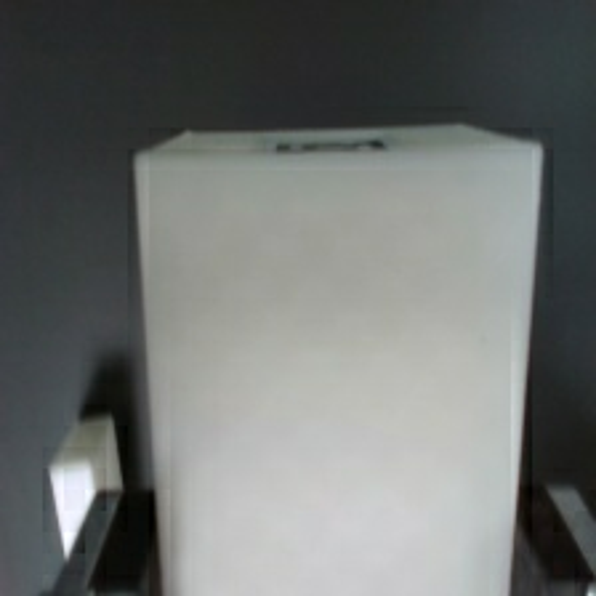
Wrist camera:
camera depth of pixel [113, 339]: 24 cm.
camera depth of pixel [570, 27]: 22 cm.
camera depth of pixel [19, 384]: 24 cm.
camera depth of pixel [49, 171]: 22 cm.
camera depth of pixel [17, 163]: 22 cm.
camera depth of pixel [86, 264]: 23 cm.
